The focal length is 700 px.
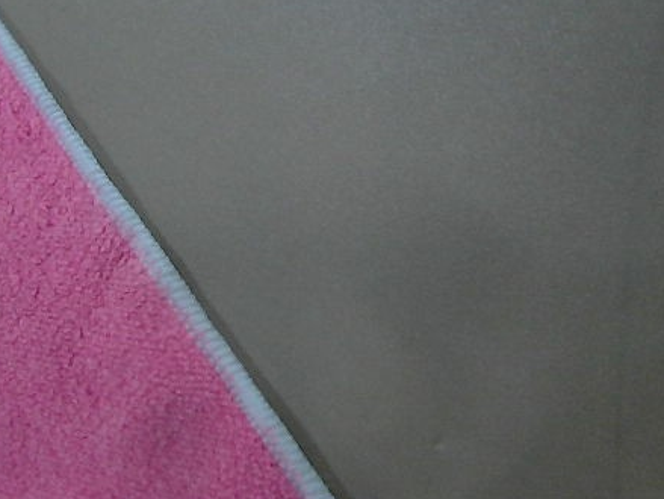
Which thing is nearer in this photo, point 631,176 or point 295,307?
point 631,176

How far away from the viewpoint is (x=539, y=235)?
15.8 cm

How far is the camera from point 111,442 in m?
0.19

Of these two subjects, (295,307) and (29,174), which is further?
(29,174)

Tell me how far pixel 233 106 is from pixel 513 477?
4.57 inches

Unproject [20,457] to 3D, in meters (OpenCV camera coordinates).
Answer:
(-0.089, 0.060, 0.198)

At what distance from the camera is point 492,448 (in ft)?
0.52

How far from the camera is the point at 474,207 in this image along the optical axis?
0.537 ft

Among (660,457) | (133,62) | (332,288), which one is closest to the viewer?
(660,457)

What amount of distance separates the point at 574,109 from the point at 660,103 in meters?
0.02

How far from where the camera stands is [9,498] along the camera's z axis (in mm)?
196

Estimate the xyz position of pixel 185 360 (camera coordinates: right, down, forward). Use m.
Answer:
(-0.038, 0.029, 0.181)

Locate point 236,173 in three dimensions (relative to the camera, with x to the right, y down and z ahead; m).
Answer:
(-0.026, -0.021, 0.186)

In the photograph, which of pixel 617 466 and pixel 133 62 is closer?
pixel 617 466

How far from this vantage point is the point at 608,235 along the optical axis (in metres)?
0.15

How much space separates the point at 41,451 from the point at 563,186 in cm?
15.6

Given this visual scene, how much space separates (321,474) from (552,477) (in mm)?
53

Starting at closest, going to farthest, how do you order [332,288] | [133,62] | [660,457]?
[660,457] < [332,288] < [133,62]

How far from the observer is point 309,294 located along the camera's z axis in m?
0.18

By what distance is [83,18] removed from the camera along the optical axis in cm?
21.0

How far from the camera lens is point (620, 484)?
0.15m

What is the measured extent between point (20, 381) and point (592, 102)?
17.1cm

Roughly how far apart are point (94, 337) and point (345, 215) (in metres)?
0.08
